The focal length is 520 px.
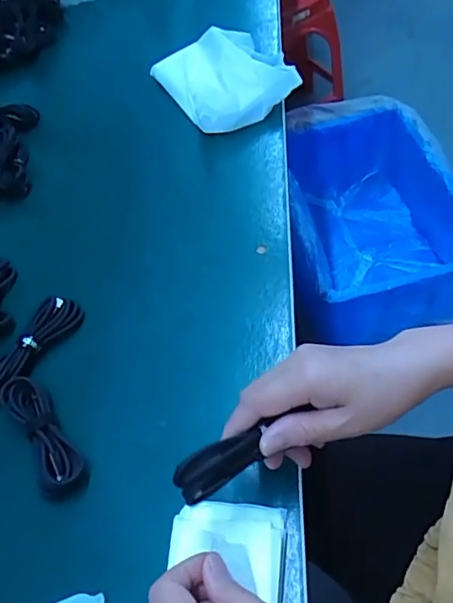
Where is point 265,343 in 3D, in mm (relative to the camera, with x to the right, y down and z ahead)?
(35, 37, 454)

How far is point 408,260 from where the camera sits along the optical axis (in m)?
1.442

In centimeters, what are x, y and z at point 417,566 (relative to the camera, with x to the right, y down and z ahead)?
(13.7, 19.0, 36.1)

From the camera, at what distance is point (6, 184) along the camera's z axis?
2.048 ft

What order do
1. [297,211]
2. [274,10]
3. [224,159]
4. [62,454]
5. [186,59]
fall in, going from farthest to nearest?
[297,211]
[274,10]
[186,59]
[224,159]
[62,454]

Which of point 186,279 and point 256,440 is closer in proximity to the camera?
point 256,440

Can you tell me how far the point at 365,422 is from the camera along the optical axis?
12.41 inches

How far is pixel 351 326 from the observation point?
1.154 meters

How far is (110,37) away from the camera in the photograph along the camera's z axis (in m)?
0.915

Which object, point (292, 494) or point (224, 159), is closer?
point (292, 494)

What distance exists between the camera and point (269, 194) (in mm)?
567

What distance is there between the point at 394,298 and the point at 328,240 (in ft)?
1.575

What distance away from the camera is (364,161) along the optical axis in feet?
5.208

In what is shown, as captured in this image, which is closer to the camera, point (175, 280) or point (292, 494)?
point (292, 494)

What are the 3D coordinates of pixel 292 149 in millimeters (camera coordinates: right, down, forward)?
(197, -449, 1527)

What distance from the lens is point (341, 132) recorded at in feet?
4.964

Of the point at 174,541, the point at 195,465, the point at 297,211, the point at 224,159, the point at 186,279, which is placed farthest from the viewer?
the point at 297,211

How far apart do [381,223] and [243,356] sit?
122.2 cm

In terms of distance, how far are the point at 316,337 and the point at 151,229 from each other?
2.136 feet

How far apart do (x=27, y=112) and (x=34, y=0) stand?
0.278 meters

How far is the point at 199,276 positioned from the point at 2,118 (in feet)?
1.297

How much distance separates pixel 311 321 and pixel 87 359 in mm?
724

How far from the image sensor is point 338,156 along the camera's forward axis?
5.137ft
